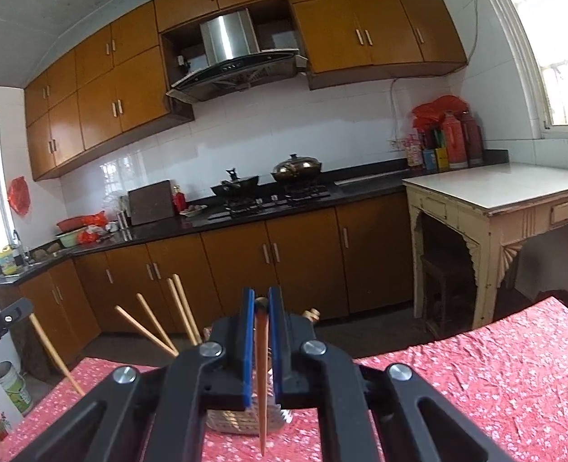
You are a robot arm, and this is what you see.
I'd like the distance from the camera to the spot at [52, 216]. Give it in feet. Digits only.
6
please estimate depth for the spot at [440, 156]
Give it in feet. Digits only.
5
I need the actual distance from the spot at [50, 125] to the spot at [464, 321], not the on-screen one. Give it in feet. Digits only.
10
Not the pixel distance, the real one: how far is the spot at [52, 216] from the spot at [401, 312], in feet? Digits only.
10
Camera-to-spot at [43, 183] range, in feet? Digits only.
6
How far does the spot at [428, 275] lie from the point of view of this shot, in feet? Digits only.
4
